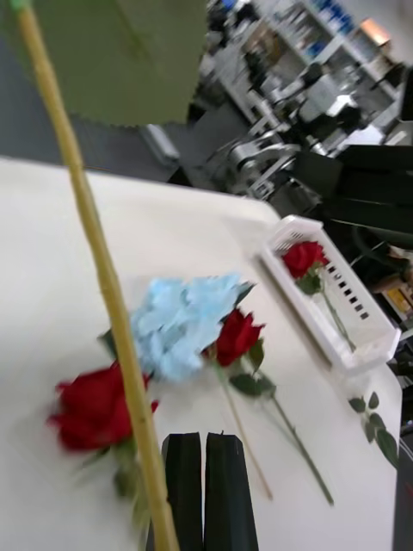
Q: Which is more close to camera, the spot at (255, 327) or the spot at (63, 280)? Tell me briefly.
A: Going with the spot at (63, 280).
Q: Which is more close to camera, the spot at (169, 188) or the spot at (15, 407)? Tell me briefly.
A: Going with the spot at (15, 407).
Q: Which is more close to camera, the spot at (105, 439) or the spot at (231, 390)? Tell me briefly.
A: Going with the spot at (105, 439).
